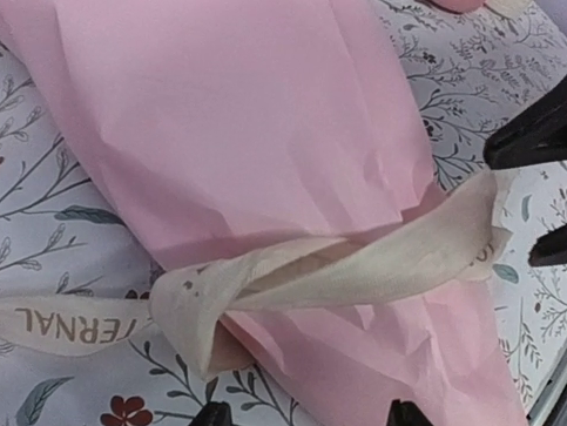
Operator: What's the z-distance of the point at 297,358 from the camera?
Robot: 13.2 cm or so.
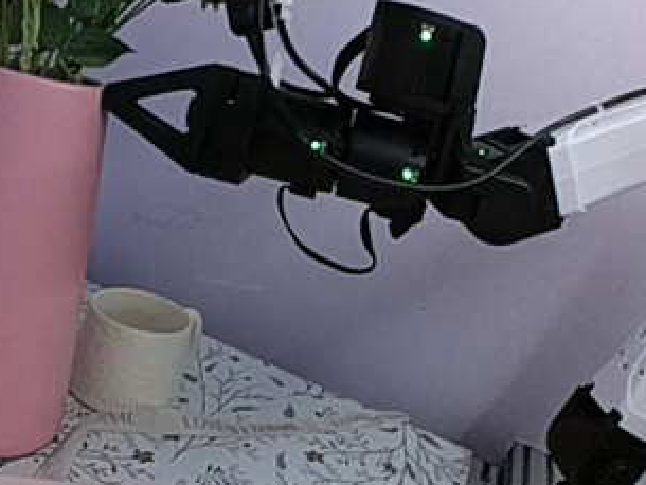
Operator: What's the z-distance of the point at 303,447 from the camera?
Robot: 63.9 cm or so.
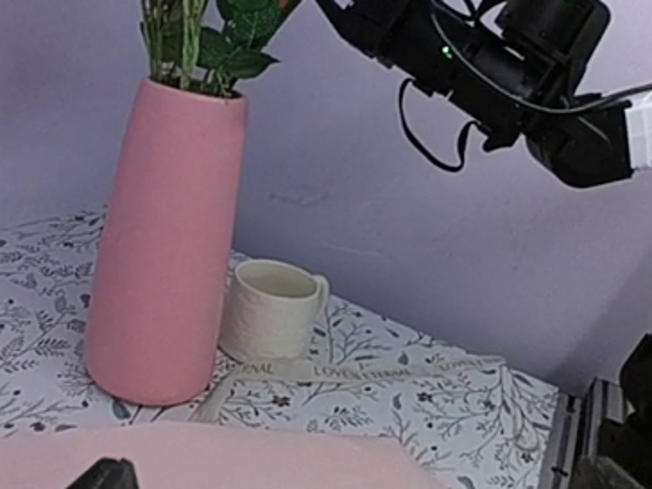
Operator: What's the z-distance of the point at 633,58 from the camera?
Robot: 64.6 cm or so.
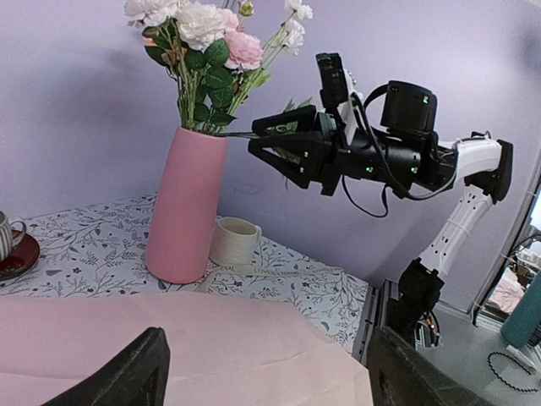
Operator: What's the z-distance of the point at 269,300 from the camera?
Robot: 53.0 cm or so.
